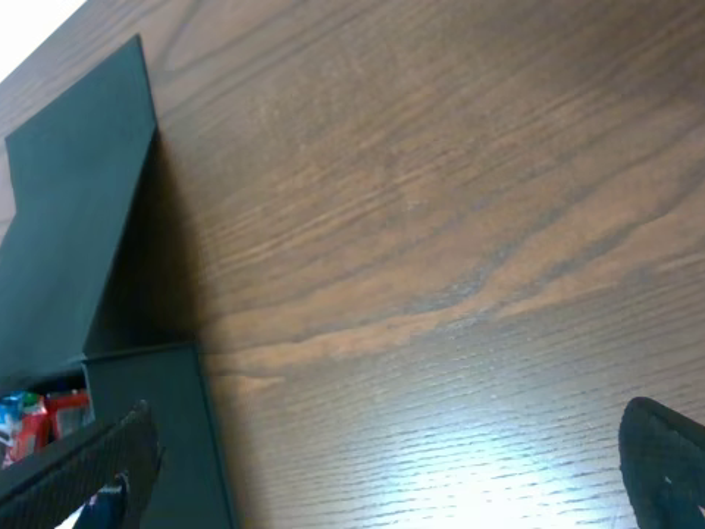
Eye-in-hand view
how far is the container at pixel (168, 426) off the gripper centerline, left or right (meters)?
0.134 left

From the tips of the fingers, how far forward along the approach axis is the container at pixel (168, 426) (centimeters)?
15.3

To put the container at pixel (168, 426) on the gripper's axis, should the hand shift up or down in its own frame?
down

